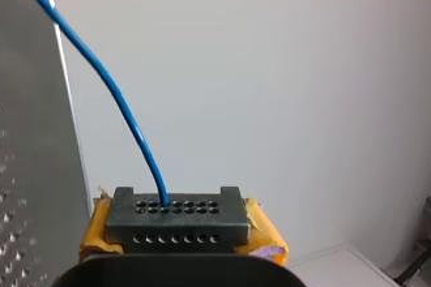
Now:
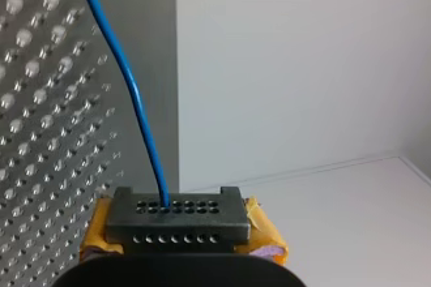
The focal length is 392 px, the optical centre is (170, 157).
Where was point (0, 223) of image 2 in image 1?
out of view
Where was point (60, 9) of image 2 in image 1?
[10, 256]
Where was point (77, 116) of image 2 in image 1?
out of view
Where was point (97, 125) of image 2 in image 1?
out of view
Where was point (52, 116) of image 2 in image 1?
out of view
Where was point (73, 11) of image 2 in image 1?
[19, 255]
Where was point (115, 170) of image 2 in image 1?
out of view
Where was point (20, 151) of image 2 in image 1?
out of view
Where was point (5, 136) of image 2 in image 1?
out of view
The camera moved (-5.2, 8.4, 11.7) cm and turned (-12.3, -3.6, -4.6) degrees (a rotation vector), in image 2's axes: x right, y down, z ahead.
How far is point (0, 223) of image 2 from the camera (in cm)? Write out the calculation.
In image 1: out of view, so can't triangulate
Depth: about 31.6 cm
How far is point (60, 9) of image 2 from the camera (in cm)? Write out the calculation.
In image 1: (10, 256)
Lens distortion: small
Without the rotation = (10, 256) rotated by (12.3, 3.6, 4.6) degrees = (38, 157)
Disparity in y = 157 - 9 = 148 px
Pixels from centre = 157 - 157 = 0 px
Depth = (focal length * move down - pixels from centre * move ahead) / disparity = (392 * 8.4 - 0 * 11.7) / 148 = (3292.8 - 0) / 148 = 3292.8 / 148 = 22.2 cm
